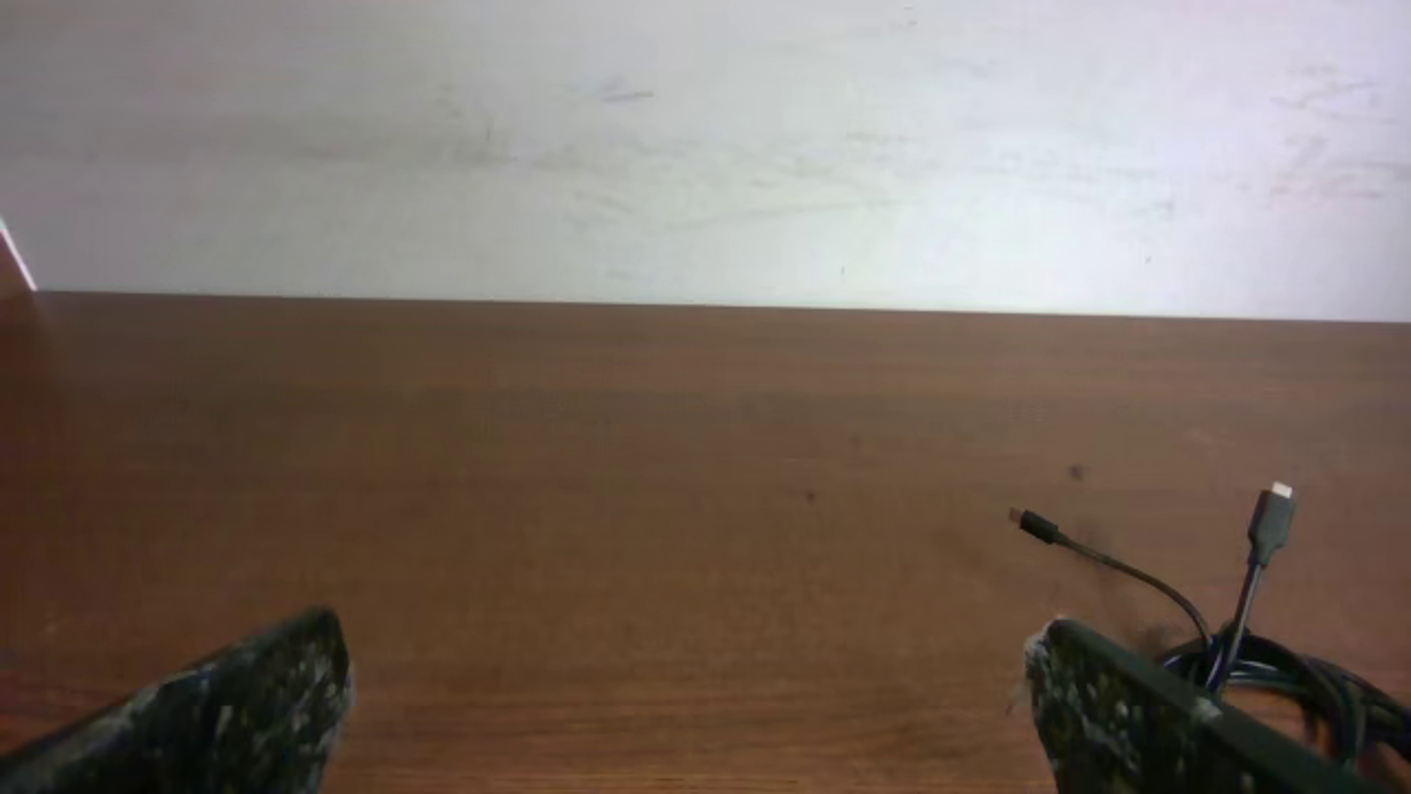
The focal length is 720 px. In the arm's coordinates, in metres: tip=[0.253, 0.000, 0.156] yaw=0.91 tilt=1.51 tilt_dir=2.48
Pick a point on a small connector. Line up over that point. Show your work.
Small connector: at (1271, 519)
Spot straight below the gripper: below the image
Gap right in the image ≈ 0.242 m
Gap up in the image ≈ 0.171 m
Image right, in the arm's axes = (cos(yaw), sin(yaw)) = (cos(0.91), sin(0.91)) = (0.614, 0.790)
Image up, in the arm's axes = (-sin(yaw), cos(yaw)) = (-0.790, 0.614)
Move = gap right · image right + gap up · image up = 0.242 · (0.614, 0.790) + 0.171 · (-0.790, 0.614) = (0.013, 0.296) m
New position = tip + move = (0.253, 0.000) + (0.013, 0.296) = (0.266, 0.296) m
Distance to move = √(0.013² + 0.296²) = 0.296 m
Lined up already (within 0.02 m)? 0.296 ≥ 0.02, so no
